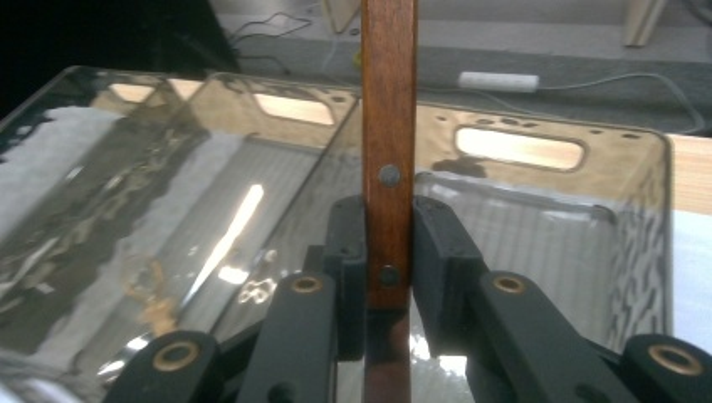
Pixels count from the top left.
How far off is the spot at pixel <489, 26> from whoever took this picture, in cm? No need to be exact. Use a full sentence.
In camera coordinates, the spot at pixel <489, 26> has a depth of 154 cm.
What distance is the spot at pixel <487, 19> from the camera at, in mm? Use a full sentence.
The spot at pixel <487, 19> appears at a camera distance of 1573 mm.
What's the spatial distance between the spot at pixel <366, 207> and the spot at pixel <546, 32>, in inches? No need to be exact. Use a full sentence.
The direct distance between the spot at pixel <366, 207> and the spot at pixel <546, 32> works out to 67 in.
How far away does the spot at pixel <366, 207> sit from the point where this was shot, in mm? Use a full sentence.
The spot at pixel <366, 207> has a depth from the camera of 85 mm.
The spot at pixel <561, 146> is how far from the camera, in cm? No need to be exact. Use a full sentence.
From the lens, the spot at pixel <561, 146> is about 24 cm away.
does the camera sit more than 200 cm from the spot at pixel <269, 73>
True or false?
false
